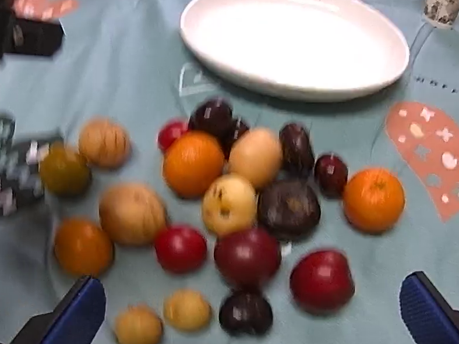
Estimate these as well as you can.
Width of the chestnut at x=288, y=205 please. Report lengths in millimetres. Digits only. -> 43
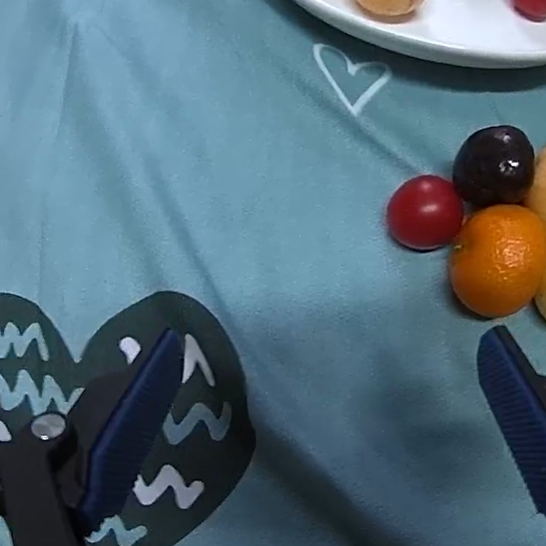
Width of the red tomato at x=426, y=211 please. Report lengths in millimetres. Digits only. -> 31
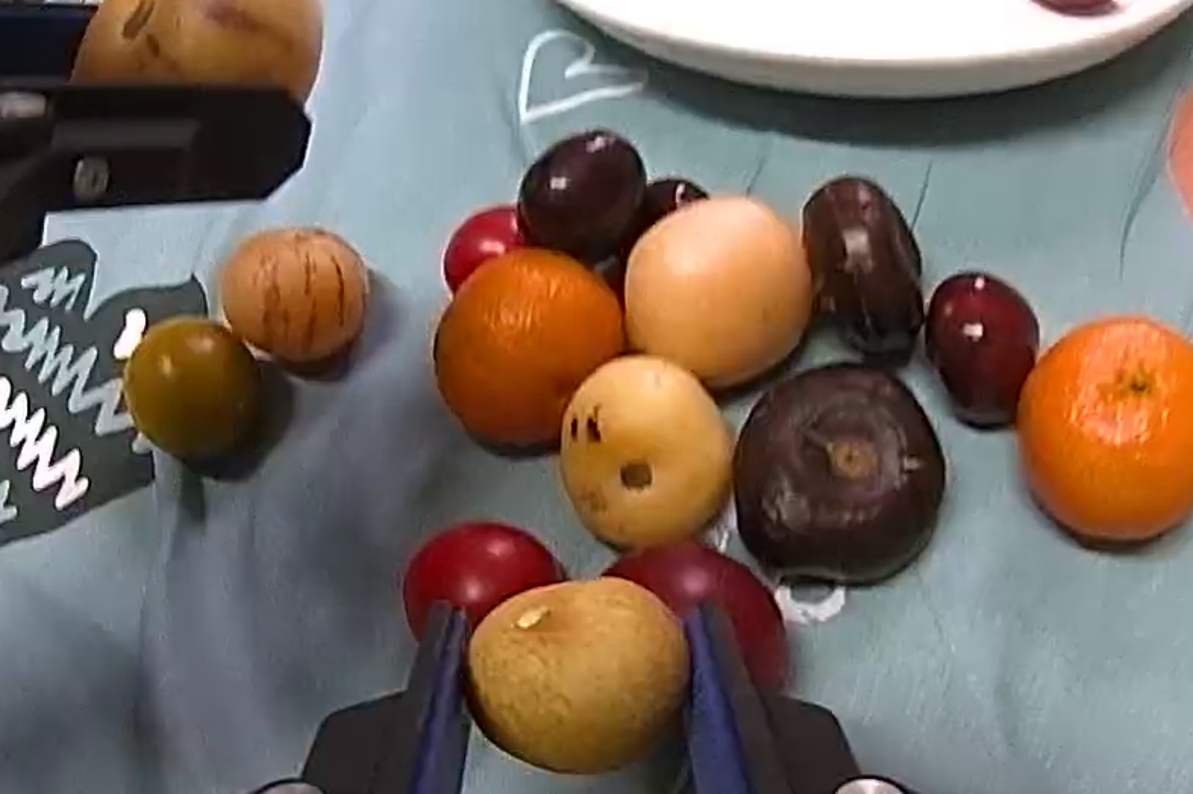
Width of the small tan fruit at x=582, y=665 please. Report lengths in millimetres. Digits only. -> 26
